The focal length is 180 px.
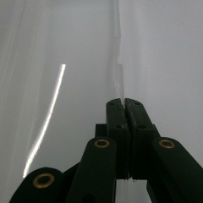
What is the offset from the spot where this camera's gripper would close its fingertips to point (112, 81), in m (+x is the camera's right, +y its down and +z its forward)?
(-0.004, -0.023, 0.032)

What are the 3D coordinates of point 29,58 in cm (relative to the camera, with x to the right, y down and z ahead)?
(-6.3, -3.7, 16.1)

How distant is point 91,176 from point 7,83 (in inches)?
5.08

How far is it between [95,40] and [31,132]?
3.65 inches

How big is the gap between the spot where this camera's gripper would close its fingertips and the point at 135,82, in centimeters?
4.0

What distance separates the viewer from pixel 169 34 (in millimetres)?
155

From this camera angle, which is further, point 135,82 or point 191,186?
point 135,82

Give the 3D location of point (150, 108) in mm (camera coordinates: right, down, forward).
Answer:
(36, 5, 135)

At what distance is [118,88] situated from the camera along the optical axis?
0.469ft

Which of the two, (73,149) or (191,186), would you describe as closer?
(191,186)

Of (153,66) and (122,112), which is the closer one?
(122,112)

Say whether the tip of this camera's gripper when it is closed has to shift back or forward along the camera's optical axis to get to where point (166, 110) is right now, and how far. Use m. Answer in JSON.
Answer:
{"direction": "forward", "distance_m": 0.020}

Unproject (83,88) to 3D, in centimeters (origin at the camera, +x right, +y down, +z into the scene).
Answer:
(-1.4, -1.0, 14.6)

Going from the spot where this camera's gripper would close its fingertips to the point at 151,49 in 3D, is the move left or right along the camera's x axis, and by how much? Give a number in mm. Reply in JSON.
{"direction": "right", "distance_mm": 29}

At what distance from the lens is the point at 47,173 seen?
0.201ft

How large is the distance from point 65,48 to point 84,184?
0.13 meters

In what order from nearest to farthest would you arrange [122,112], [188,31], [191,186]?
1. [191,186]
2. [122,112]
3. [188,31]

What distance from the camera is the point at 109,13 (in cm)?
17.0

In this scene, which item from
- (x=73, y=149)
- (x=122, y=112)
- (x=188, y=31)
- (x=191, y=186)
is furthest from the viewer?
(x=188, y=31)

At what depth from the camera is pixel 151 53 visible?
5.93 inches

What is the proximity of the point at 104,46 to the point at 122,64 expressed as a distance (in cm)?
2.4

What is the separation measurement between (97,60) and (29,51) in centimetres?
6.2

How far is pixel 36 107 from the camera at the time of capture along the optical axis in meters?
0.14

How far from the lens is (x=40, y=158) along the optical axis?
0.13 meters

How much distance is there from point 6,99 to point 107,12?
11.8 cm

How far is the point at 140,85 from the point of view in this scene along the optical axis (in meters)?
0.14

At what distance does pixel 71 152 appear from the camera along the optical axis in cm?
13.0
